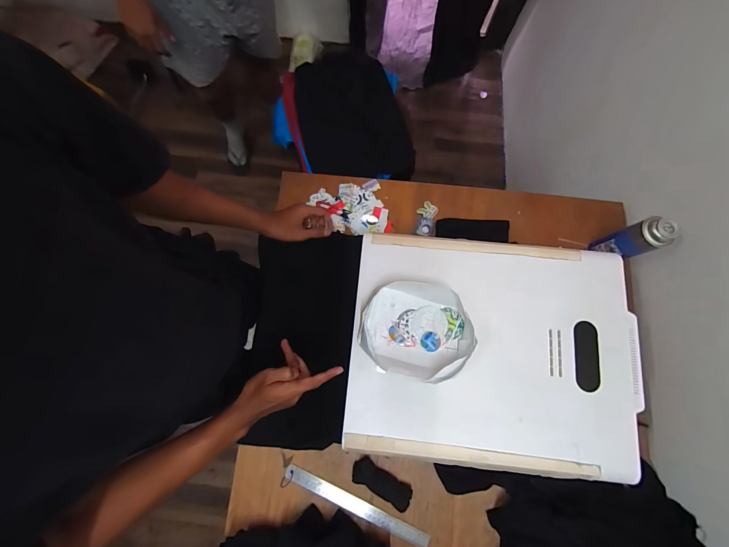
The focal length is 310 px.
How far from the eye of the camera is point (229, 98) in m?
1.652

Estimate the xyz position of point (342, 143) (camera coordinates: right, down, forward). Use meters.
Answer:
(-0.078, -0.456, 1.100)

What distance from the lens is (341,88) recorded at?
1.002 m

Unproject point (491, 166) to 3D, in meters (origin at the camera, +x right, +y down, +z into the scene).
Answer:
(0.717, -0.599, 1.767)

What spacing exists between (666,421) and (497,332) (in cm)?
47.4

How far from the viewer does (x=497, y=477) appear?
25.64 inches

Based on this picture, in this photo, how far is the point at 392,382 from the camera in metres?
0.559

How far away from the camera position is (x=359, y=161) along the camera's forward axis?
112.6 cm

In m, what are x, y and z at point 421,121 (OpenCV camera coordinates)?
(0.325, -0.861, 1.782)

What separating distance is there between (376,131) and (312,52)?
1.142 metres

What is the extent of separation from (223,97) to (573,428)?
196.4 centimetres

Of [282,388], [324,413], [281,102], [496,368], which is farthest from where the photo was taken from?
[281,102]

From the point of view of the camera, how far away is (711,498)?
0.605m

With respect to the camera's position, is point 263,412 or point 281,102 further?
point 281,102

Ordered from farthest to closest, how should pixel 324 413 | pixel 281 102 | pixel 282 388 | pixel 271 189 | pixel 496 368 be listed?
pixel 271 189, pixel 281 102, pixel 324 413, pixel 496 368, pixel 282 388

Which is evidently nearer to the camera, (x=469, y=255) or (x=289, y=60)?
(x=469, y=255)

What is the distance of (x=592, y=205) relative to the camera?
0.808 meters

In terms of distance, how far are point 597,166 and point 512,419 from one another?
1528 millimetres

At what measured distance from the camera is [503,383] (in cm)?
56.0

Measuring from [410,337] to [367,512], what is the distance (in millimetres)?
409

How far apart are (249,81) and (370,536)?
75.65 inches

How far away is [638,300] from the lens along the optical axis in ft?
2.501

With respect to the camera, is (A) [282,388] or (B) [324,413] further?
(B) [324,413]
